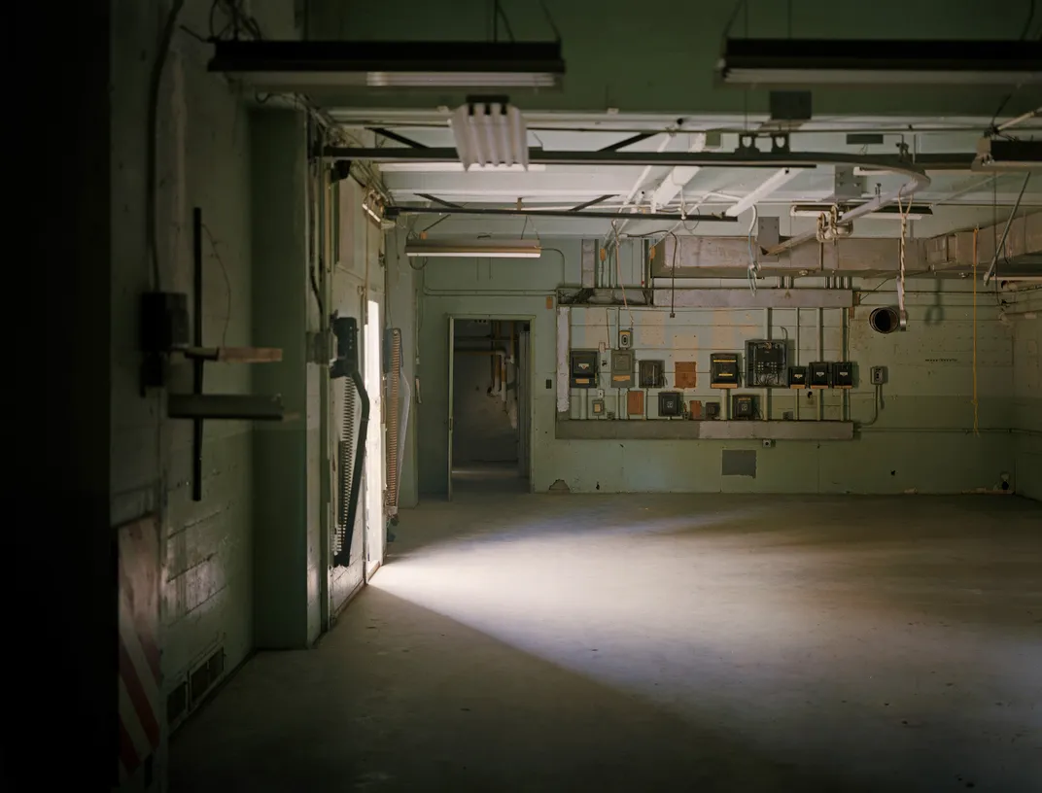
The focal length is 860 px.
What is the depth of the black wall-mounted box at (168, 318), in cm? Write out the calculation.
Edges: (165, 291), (165, 352)
Real size ≈ 18.5 cm
Size in pixels = 352 − 291 = 61 px
Distance from the camera = focal length × real size ÷ size in pixels = 860 × 18.5 ÷ 61 = 260.8 cm
